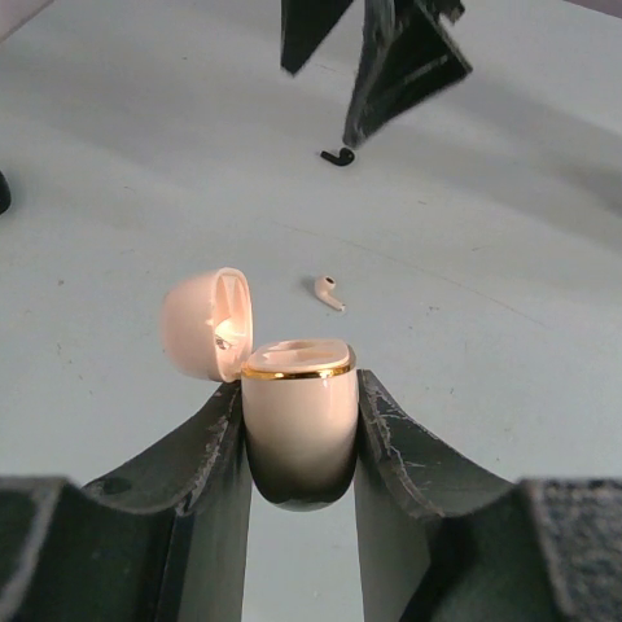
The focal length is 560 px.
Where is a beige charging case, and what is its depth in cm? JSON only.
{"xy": [298, 415], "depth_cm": 10.0}
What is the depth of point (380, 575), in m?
0.079
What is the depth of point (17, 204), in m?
0.479
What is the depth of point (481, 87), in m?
0.569
